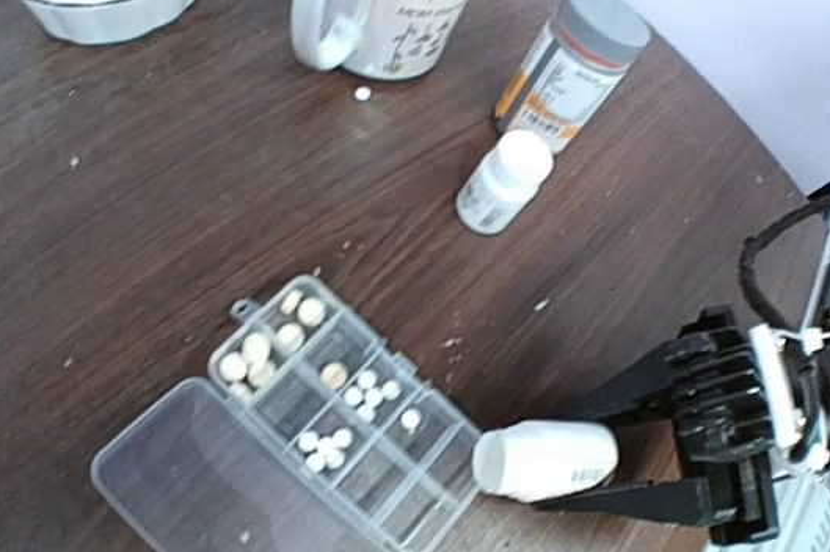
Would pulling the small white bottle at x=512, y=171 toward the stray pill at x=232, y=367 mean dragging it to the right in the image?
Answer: no
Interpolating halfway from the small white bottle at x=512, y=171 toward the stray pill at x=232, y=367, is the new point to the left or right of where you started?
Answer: left
